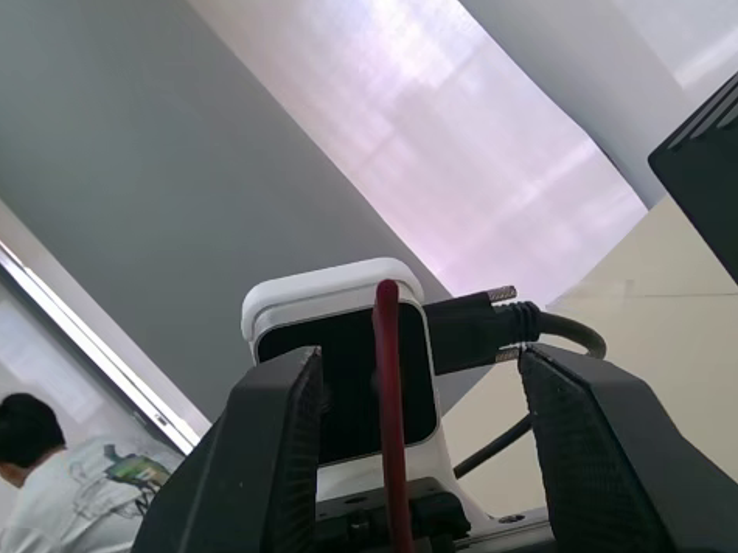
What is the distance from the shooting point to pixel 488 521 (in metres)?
0.15

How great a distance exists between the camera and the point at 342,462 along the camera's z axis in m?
0.15

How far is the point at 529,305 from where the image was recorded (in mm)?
167

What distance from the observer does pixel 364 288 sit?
0.15m

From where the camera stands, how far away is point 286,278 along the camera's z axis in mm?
161

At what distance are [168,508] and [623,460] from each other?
4.9 cm

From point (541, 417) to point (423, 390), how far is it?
0.06 meters

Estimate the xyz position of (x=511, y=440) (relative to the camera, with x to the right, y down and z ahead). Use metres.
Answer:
(0.064, 0.073, 0.271)

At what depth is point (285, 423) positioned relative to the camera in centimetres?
7.0

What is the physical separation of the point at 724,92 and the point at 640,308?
37.0 cm

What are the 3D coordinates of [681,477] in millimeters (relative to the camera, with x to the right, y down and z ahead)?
(33, 21, 63)

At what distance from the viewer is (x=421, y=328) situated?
0.15m

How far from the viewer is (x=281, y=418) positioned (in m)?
0.07

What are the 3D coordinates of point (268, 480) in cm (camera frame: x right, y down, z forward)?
(-1.0, 2.1, 6.2)

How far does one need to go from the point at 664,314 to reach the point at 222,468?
48.5 cm

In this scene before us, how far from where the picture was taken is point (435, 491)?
0.484ft

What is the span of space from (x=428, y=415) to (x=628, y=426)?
0.09 meters
